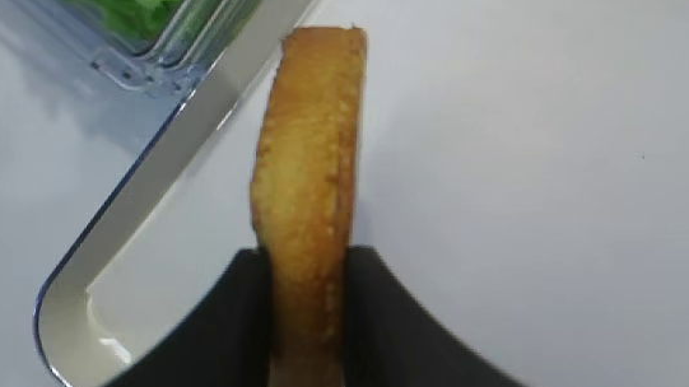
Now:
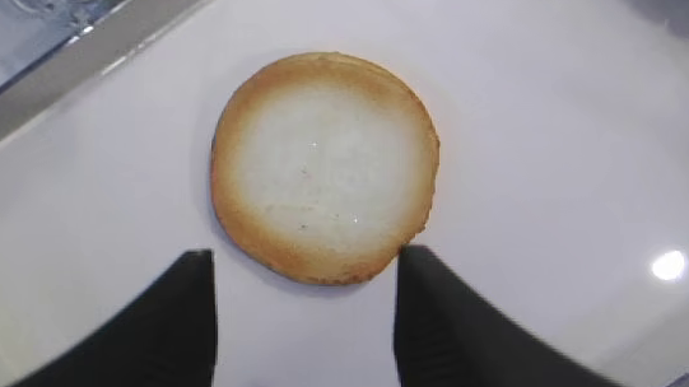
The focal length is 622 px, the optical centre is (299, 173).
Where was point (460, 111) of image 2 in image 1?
[593, 63]
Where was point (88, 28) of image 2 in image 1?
[192, 92]
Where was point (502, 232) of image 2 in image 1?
[684, 183]
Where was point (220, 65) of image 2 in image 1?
hidden
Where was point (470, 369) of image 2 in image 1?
on the gripper
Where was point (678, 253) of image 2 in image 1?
out of view
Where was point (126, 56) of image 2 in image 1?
[232, 109]
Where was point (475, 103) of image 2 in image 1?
[608, 50]
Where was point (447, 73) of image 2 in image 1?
[566, 27]
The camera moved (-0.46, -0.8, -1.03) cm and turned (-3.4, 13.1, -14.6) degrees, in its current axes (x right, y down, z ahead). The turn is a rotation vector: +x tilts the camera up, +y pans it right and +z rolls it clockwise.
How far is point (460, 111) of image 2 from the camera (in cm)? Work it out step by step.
In image 1: (593, 63)
Lens distortion: small
With the camera's turn undone = (593, 63) rotated by (3.4, -13.1, 14.6) degrees = (457, 90)
Parallax in y = 90 − 111 = -21 px
Pixels from centre = 90 − 173 = -83 px
Depth = (focal length × move down − pixels from centre × move ahead) ÷ parallax = (622 × (-0.8) − (-83) × (-1.03)) ÷ (-21) = (-497.6 − 85.49) ÷ (-21) = -583.09 ÷ (-21) = 27.8 cm
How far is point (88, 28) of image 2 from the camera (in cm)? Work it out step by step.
In image 1: (192, 92)
Lens distortion: small
With the camera's turn undone = (192, 92) rotated by (3.4, -13.1, 14.6) degrees = (68, 2)
Parallax in y = 2 − 28 = -26 px
Pixels from centre = 2 − 173 = -171 px
Depth = (focal length × move down − pixels from centre × move ahead) ÷ parallax = (622 × (-0.8) − (-171) × (-1.03)) ÷ (-26) = (-497.6 − 176.13) ÷ (-26) = -673.73 ÷ (-26) = 25.9 cm
